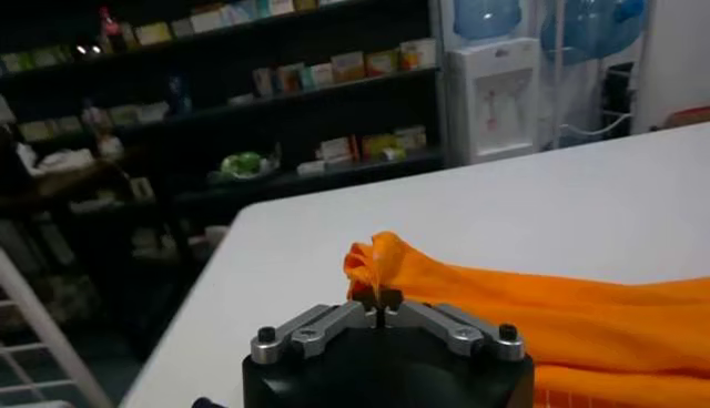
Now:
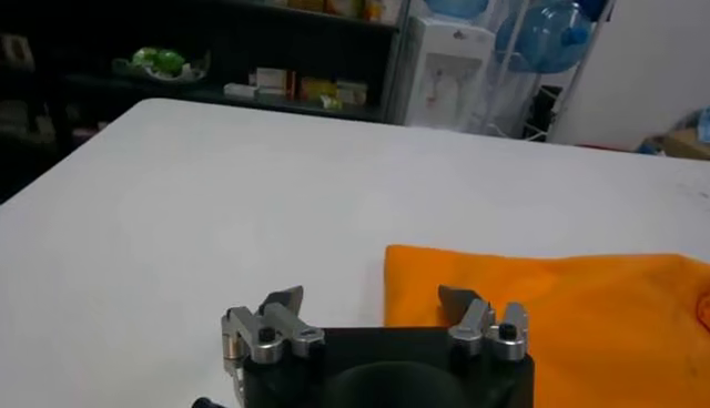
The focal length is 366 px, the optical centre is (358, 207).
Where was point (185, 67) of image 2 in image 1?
[262, 162]
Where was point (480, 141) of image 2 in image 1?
[552, 157]
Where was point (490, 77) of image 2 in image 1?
[547, 78]
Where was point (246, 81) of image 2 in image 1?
[315, 157]
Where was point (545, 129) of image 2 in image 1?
[626, 110]
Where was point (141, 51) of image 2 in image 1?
[226, 160]
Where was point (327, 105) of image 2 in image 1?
[392, 157]
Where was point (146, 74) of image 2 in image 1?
[234, 178]
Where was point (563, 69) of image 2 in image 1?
[624, 46]
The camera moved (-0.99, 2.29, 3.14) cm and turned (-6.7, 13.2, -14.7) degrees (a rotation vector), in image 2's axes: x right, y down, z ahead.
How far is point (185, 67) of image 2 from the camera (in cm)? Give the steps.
Match in image 1: (262, 162)
Lens distortion: small
Corrected for the turn = (262, 162) rotated by (6.7, -13.2, 14.7) degrees = (184, 74)
Disparity in y = 74 - 67 = 7 px, too small to triangulate
Estimated depth ≈ 148.2 cm
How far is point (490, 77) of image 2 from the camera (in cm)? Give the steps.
Match in image 1: (547, 78)
Lens distortion: small
Corrected for the turn = (547, 78) rotated by (6.7, -13.2, 14.7) degrees = (485, 83)
Disparity in y = 83 - 77 = 6 px, too small to triangulate
Estimated depth ≈ 188.0 cm
